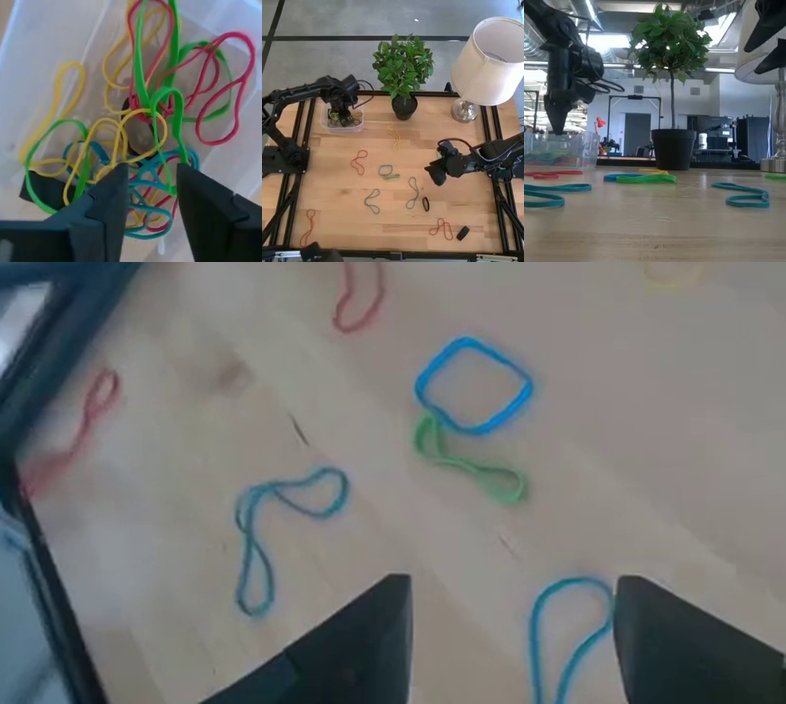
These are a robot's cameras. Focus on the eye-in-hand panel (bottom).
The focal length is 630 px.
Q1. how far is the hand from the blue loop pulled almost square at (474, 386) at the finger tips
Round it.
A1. approx. 23 centimetres

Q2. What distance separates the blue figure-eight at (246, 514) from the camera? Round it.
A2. approx. 39 centimetres

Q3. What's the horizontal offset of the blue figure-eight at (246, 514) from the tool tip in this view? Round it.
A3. 14 centimetres to the left

